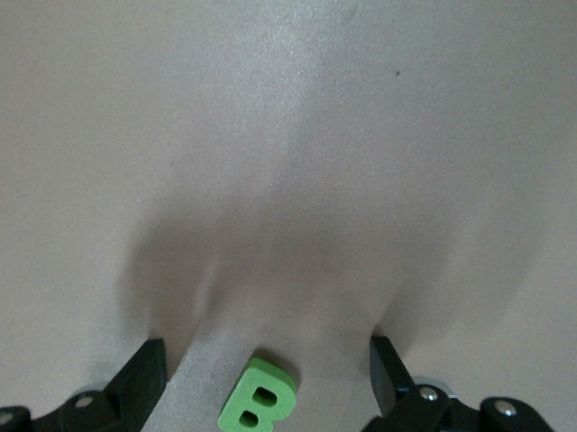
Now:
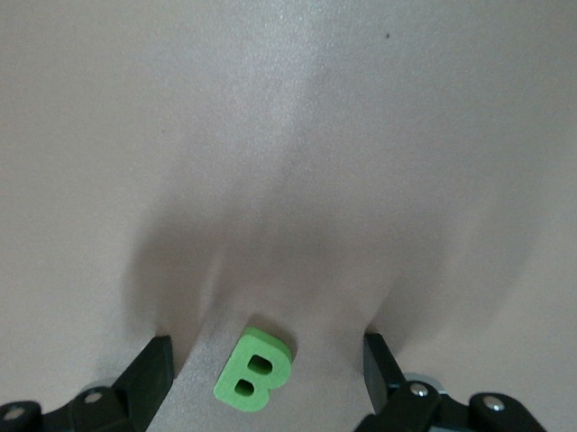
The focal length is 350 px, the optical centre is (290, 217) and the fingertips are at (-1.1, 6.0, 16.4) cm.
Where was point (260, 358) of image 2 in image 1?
[265, 390]
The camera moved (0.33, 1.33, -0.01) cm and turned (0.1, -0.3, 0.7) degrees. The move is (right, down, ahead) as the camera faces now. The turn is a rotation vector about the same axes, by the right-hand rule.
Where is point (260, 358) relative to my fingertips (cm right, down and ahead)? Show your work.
In image 1: (265, 390)
Lens distortion: small
Corrected for the turn = (265, 390) rotated by (-0.1, 0.3, -0.7) degrees = (269, 391)
Parallax in y = 391 - 358 = 33 px
Pixels from centre = 391 - 217 = 174 px
Depth = (focal length × move down - pixels from centre × move ahead) / parallax = (350 × 1.33 - 174 × (-0.01)) / 33 = (465.5 - (-1.74)) / 33 = 467.24 / 33 = 14.2 cm
Right of the camera = (x - centre x) × depth / focal length = (260 - 290) × 14.2 / 350 = -1.2 cm
Down from the camera = (y - centre y) × depth / focal length = (358 - 217) × 14.2 / 350 = 5.7 cm
Offset = (right, down, depth) - fingertips = (-1.2, 5.7, 14.2) - (-1.1, 6.0, 16.4) = (-0.1, -0.3, -2.2) cm
If I closed now, would that point be between the fingertips? yes
